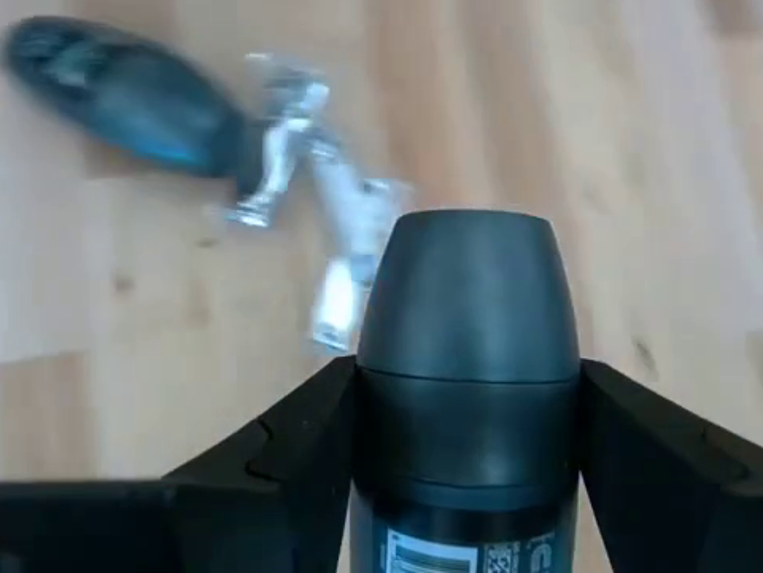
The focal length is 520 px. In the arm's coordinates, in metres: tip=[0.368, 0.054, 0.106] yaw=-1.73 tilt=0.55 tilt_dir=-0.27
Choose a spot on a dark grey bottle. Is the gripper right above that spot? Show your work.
Dark grey bottle: at (466, 341)
Spot straight below the gripper: (464, 378)
Offset right in the picture ≈ -0.003 m
Offset up in the picture ≈ 0.006 m
Picture right, in the arm's axes = (cos(yaw), sin(yaw)) = (cos(-1.73), sin(-1.73)) = (-0.159, -0.987)
Picture up, in the arm's axes = (-sin(yaw), cos(yaw)) = (0.987, -0.159)
Move = offset right × picture right + offset up × picture up = -0.003 × (-0.159, -0.987) + 0.006 × (0.987, -0.159) = (0.006, 0.002) m
New position = tip + move = (0.368, 0.054) + (0.006, 0.002) = (0.374, 0.056) m
Distance to move = √(0.006² + 0.002²) = 0.006 m
Lined up (within 0.02 m)? 0.006 < 0.02, so yes
